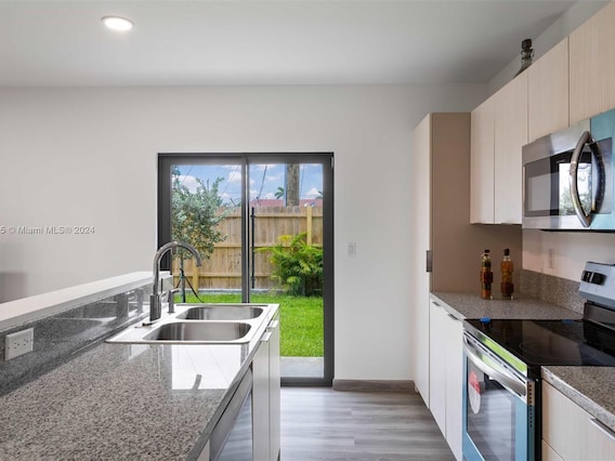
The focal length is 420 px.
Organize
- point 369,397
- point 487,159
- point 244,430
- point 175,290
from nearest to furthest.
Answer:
point 244,430 < point 175,290 < point 487,159 < point 369,397

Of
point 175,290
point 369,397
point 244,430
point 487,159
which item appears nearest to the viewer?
point 244,430

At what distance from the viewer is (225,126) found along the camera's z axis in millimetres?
3415

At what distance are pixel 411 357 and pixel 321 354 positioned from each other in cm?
75

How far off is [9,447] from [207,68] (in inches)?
108

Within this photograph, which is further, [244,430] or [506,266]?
[506,266]

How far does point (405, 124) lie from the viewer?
3394mm

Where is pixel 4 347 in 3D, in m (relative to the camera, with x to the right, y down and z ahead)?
(-0.88, 0.34, 1.20)

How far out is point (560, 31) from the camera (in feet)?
7.65

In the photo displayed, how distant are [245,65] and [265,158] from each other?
77 cm

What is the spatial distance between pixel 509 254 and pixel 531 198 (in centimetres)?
85

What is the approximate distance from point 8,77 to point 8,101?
0.92ft

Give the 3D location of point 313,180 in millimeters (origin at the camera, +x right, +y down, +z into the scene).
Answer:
(50, -425, 3505)

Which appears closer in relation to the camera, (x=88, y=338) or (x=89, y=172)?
(x=88, y=338)

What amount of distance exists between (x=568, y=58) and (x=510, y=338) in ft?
3.84

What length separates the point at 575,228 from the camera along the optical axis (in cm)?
162

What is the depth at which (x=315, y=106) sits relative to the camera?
3407 mm

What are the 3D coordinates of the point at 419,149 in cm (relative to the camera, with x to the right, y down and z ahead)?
(85, -61, 318)

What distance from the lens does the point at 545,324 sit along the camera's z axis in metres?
1.92

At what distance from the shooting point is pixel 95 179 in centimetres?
345

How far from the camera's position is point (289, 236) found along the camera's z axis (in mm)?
3537

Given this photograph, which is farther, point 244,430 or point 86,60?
point 86,60

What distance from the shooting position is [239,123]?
11.2 feet
